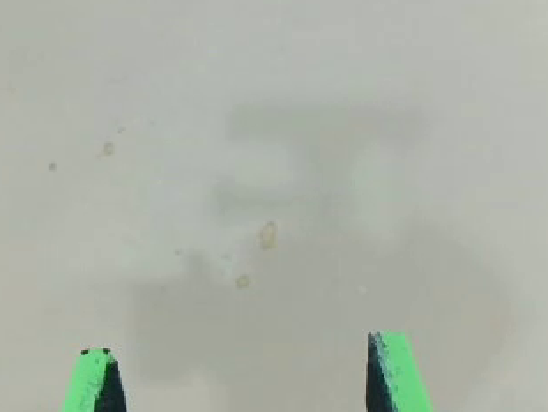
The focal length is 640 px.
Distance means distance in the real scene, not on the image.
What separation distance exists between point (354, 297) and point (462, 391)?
6.9 centimetres

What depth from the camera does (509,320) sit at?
276mm

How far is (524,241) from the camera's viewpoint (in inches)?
10.76

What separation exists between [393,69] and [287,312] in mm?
113

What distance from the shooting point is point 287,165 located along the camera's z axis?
0.27 meters

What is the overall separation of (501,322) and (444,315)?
0.03 m

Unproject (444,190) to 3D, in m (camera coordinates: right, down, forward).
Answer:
(0.073, -0.007, 0.270)

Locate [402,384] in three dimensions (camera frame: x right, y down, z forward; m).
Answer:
(0.025, 0.034, 0.119)

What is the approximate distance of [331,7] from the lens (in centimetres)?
26.3

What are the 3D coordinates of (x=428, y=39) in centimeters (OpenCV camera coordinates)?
(6.7, -7.1, 26.5)

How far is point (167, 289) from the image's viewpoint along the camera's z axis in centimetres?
27.0

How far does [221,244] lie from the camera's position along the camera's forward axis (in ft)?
0.88

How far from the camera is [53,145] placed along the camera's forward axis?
0.866ft

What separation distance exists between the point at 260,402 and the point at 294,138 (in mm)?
116

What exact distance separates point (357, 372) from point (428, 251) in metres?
0.06

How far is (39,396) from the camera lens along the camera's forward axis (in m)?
0.27

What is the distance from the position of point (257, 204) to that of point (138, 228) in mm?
51

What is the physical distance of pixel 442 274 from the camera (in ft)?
0.90
